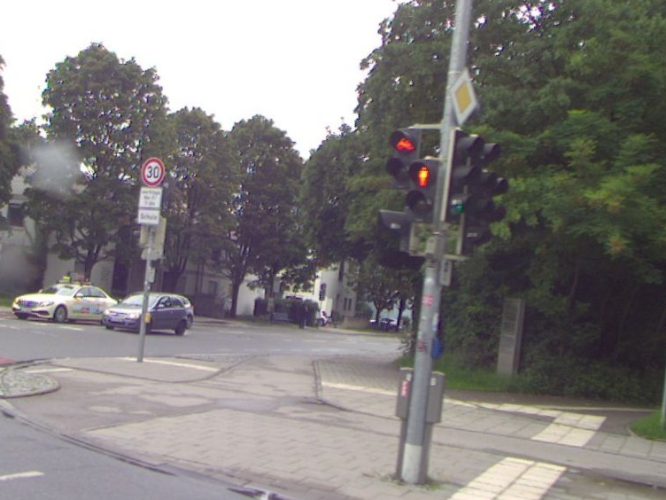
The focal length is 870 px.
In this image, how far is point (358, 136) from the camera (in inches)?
1037

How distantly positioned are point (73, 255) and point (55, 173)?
4058 mm

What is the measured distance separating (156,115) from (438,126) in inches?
1524

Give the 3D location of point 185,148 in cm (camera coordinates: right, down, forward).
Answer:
(-869, -572, 5077)

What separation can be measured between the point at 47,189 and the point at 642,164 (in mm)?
28231

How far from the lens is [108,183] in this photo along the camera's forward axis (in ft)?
134

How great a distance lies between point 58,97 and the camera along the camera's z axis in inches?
1704

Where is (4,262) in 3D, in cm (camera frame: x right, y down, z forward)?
(-1674, 59, 4282)

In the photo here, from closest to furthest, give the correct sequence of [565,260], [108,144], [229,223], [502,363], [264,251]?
[502,363], [565,260], [108,144], [229,223], [264,251]

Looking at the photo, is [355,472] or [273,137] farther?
[273,137]

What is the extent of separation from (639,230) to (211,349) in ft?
41.6

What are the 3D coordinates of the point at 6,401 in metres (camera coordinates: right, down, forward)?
(-4.23, 1.88, 10.80)

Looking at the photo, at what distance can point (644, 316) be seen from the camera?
77.3ft

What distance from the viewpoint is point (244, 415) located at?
39.1 feet

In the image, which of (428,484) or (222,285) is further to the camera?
(222,285)

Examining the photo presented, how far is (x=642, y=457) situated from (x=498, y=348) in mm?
9287

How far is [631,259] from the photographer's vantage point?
19.6 meters

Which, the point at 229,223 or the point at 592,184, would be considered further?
the point at 229,223

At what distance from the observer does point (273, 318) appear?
6555cm

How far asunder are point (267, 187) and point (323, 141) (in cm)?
3177

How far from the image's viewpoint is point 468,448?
1147 centimetres

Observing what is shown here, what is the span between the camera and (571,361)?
20.8 m

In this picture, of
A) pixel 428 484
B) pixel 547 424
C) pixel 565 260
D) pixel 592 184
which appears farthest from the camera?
pixel 565 260
